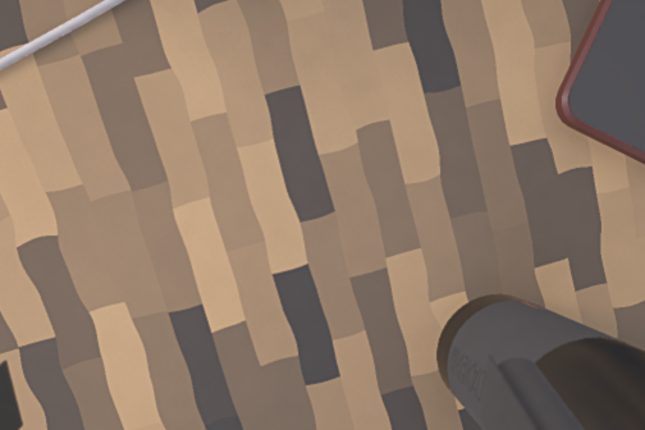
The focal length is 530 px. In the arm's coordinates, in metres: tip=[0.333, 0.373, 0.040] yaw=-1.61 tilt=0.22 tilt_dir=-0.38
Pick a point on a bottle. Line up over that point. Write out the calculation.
Bottle: at (612, 410)
Where the gripper would land: (264, 297)
Gap right in the image ≈ 0.088 m
Gap up in the image ≈ -0.012 m
Image right, in the arm's axes = (cos(yaw), sin(yaw)) = (cos(-1.61), sin(-1.61)) = (-0.039, -0.999)
Image up, in the arm's axes = (-sin(yaw), cos(yaw)) = (0.999, -0.039)
Move = gap right × image right + gap up × image up = 0.088 × (-0.039, -0.999) + (-0.012) × (0.999, -0.039) = (-0.015, -0.087) m
Goal = tip + move = (0.333, 0.373) + (-0.015, -0.087) = (0.318, 0.286) m
Length of the move = √((-0.015)² + (-0.087)²) = 0.088 m
Already lined up (within 0.02 m)? 0.088 ≥ 0.02, so no
